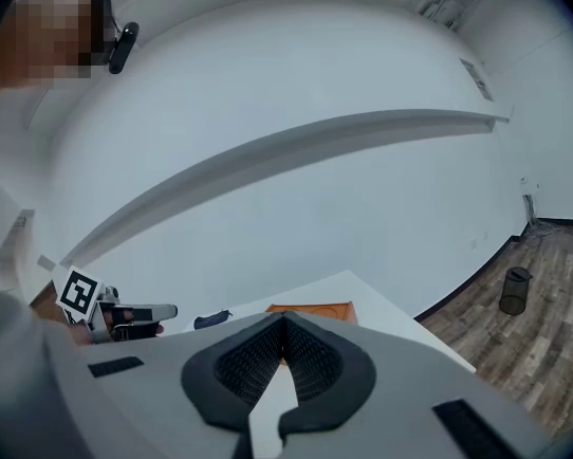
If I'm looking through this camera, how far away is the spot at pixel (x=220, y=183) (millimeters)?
865 millimeters
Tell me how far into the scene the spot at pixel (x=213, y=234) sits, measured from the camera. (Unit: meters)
0.880 meters
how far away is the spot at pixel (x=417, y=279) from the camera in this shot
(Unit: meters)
0.900 meters
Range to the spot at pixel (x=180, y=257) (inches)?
35.0 inches
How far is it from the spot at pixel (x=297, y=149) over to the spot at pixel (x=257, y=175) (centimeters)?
26.9 centimeters
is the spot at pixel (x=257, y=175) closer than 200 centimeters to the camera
yes
